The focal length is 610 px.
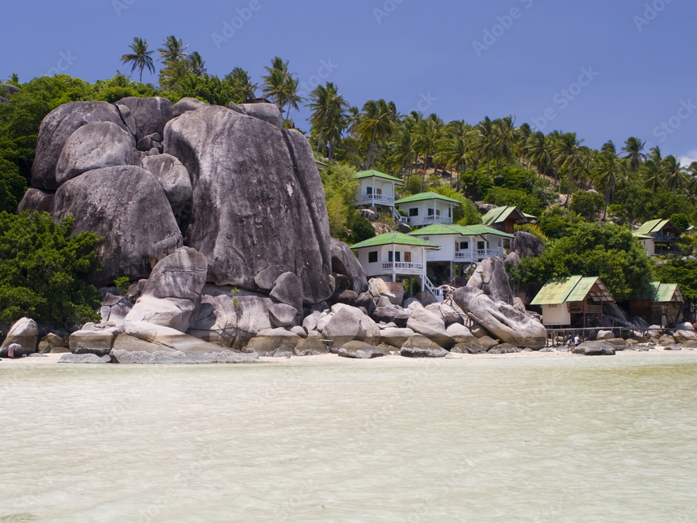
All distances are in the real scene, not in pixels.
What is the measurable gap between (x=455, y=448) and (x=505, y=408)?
382cm

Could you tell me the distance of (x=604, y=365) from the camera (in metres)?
23.8

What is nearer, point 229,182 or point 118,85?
point 229,182

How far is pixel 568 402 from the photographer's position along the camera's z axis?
12823mm

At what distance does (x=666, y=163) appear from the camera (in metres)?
76.4

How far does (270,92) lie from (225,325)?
3331 cm

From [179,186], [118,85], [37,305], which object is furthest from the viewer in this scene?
[118,85]

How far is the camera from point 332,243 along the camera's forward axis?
3611 centimetres

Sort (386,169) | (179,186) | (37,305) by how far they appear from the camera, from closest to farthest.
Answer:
(37,305), (179,186), (386,169)

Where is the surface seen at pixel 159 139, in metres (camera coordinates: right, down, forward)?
(-10.94, -7.03, 35.02)

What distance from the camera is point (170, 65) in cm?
5480

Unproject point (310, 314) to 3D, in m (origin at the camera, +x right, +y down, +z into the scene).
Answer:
(-1.99, 2.78, 32.16)

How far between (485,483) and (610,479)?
146 centimetres

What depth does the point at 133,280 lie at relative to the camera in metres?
29.2

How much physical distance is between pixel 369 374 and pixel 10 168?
24087mm

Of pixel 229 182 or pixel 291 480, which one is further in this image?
pixel 229 182

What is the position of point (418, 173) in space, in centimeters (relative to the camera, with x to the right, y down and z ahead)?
(895, -1127, 7831)

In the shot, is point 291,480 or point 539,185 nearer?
point 291,480

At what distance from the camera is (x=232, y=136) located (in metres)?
32.7

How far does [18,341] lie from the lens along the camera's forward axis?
77.0 ft

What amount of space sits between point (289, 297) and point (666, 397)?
19.9 m

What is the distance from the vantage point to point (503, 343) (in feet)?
103

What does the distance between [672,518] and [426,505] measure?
2.21 meters
